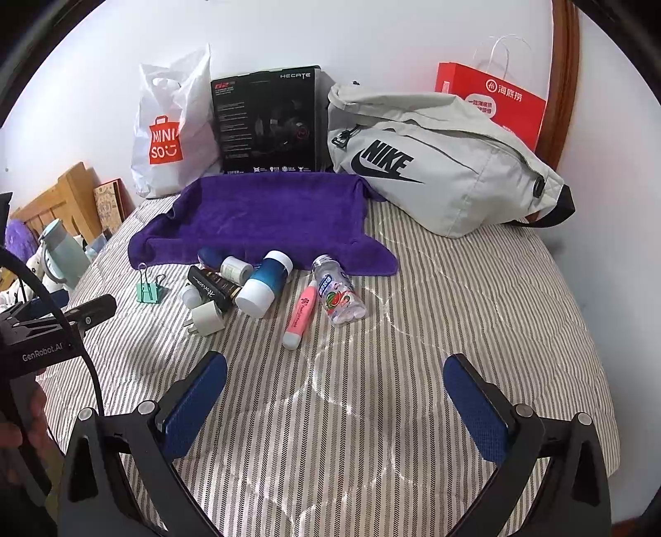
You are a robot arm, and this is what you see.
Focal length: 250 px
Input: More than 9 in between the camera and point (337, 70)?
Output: Yes.
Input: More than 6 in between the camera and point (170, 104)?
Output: Yes.
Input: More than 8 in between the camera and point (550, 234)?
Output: Yes.
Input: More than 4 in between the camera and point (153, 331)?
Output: Yes.
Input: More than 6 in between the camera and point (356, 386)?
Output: Yes.
